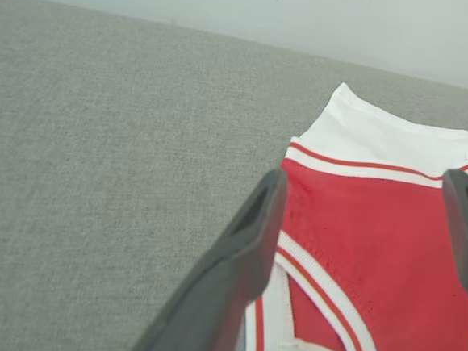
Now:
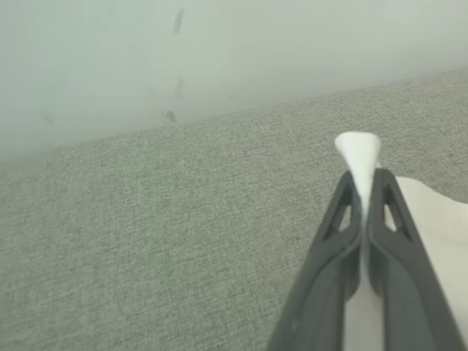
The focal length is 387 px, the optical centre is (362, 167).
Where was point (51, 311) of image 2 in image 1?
[227, 79]
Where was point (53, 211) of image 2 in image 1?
[225, 49]
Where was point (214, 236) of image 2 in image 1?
[300, 83]
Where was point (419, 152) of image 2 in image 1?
[406, 93]
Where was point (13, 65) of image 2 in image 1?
out of view
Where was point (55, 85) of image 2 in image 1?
[203, 6]
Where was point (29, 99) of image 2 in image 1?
[185, 8]
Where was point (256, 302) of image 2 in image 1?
[316, 109]
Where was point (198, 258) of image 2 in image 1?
[292, 87]
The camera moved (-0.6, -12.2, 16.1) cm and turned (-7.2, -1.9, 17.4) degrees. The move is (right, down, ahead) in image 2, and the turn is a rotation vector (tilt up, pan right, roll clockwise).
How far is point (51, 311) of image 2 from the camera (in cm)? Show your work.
Same point in image 1: (227, 79)
Lens distortion: too large to triangulate
Estimated depth: about 13.1 cm
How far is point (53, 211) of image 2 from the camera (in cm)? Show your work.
Same point in image 1: (225, 49)
Lens distortion: too large to triangulate
Estimated depth: about 16.0 cm
